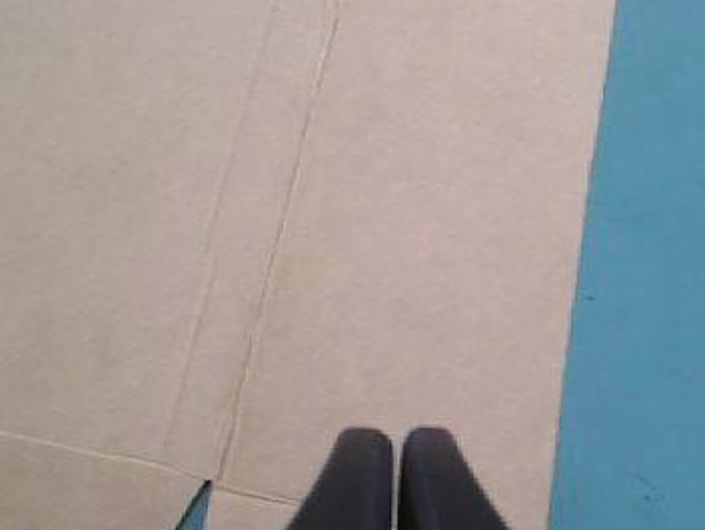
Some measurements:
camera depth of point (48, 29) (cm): 33.3
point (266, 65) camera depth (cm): 33.6
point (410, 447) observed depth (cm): 11.3
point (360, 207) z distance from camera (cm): 32.2
